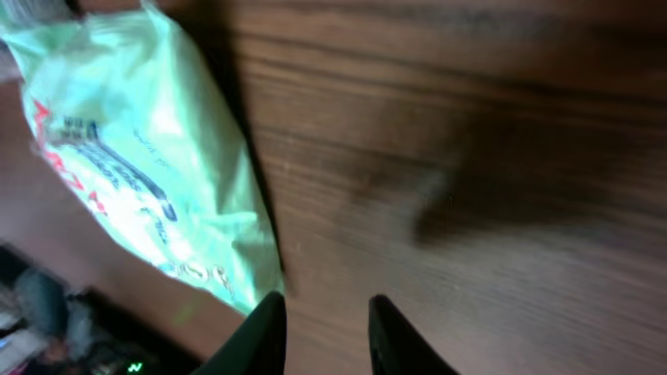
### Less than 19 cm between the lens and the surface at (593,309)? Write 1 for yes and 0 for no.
1

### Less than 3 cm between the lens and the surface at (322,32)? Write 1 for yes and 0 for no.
0

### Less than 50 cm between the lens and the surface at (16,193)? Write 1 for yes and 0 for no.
1

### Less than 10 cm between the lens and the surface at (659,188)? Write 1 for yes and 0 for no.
1

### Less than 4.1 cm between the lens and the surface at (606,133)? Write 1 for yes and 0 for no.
0

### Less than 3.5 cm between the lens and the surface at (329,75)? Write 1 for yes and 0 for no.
0

